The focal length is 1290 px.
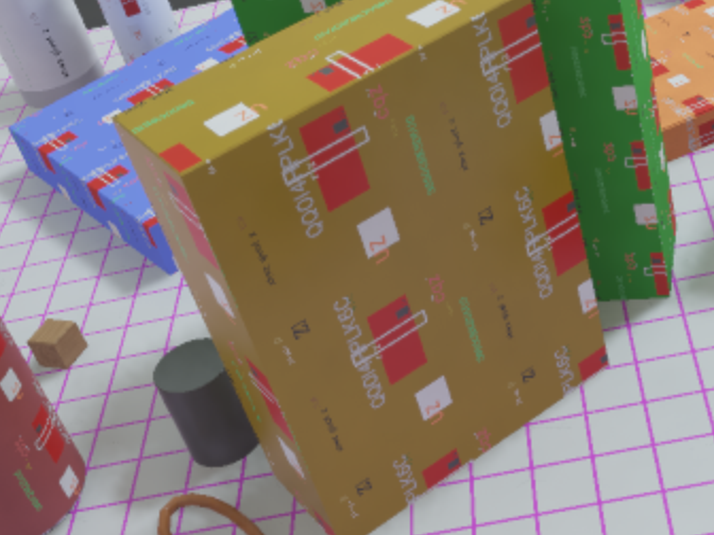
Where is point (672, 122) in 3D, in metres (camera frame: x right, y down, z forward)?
(0.181, -0.084, 0.727)

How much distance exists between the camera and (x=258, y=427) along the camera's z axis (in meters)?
0.592

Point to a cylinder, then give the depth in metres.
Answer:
(205, 404), 0.616 metres

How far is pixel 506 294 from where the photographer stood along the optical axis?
561 mm

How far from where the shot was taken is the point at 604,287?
2.131 ft

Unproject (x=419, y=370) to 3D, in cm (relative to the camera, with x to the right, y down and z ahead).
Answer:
(2.7, 4.4, 55.2)

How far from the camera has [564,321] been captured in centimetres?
58.7

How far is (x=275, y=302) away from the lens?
1.637 feet

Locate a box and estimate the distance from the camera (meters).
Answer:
(379,236), 0.512 meters

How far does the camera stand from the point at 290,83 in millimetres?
489

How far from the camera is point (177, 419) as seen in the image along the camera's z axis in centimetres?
62.7

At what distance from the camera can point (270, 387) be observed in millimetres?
517
